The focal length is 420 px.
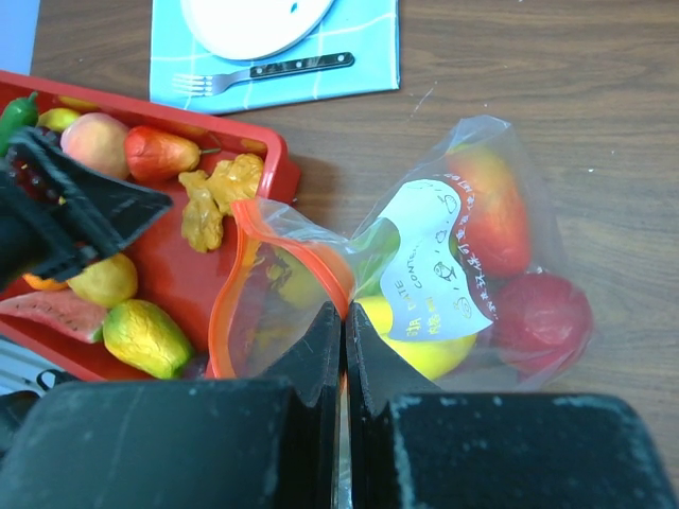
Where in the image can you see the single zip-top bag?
[467, 265]

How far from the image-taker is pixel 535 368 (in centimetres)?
29.7

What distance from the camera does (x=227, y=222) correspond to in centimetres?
46.0

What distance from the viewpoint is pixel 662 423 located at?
323 millimetres

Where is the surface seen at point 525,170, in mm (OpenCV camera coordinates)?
(152, -78, 356)

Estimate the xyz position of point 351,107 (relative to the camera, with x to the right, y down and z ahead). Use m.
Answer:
(0.004, -0.155, 0.421)

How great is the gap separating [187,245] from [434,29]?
34.7cm

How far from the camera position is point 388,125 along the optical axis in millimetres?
407

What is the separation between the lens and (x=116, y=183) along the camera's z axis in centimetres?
32.9

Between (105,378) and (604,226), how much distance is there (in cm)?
48.9

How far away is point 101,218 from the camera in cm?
30.4

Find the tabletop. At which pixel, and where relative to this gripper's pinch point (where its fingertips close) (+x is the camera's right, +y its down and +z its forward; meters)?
(530,64), offset (0.163, -0.192, 0.215)

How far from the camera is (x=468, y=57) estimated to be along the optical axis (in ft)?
1.257

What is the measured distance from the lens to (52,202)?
304 millimetres

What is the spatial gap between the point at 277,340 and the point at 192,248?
0.344 meters

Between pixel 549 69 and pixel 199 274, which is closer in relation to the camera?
pixel 549 69

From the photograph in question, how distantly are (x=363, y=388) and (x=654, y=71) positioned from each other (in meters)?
0.395

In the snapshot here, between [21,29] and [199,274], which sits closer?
[199,274]

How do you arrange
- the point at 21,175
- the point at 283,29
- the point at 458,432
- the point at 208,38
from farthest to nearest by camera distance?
the point at 208,38 > the point at 283,29 > the point at 21,175 > the point at 458,432
